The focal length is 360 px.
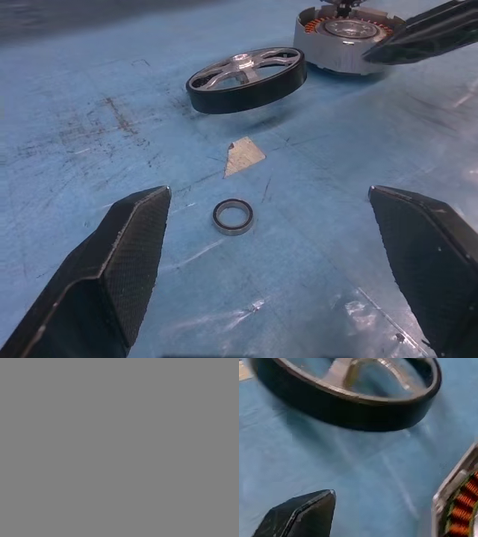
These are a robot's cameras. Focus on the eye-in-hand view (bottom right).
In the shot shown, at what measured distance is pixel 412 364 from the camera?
0.593 ft

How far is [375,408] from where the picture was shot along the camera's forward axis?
145 millimetres

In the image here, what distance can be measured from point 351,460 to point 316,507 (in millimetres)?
77

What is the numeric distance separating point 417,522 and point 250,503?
0.068 m

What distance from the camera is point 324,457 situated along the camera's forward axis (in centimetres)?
16.2

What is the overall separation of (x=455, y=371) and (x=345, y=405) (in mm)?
94

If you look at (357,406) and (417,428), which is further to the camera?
(417,428)

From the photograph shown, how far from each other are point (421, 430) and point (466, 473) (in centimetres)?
4.7

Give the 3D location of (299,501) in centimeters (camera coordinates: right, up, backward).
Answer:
(-1.4, -1.3, -8.9)

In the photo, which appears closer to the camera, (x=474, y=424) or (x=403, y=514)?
(x=403, y=514)

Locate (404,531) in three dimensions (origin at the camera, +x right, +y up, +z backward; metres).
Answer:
(0.020, -0.036, -0.148)

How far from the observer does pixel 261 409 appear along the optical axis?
0.171 meters

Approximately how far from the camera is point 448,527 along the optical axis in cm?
12.4

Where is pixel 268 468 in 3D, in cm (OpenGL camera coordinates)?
(-3.7, -0.9, -15.5)

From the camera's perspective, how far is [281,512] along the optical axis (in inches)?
3.23

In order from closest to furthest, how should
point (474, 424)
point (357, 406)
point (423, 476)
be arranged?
point (357, 406), point (423, 476), point (474, 424)

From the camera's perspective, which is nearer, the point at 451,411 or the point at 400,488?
the point at 400,488

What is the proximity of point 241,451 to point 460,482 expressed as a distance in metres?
0.092

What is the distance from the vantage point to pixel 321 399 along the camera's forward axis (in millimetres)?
140

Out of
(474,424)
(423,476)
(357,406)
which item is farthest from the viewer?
(474,424)

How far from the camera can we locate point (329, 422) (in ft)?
0.487

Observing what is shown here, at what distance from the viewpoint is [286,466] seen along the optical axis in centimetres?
15.7

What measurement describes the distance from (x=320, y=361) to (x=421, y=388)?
58mm
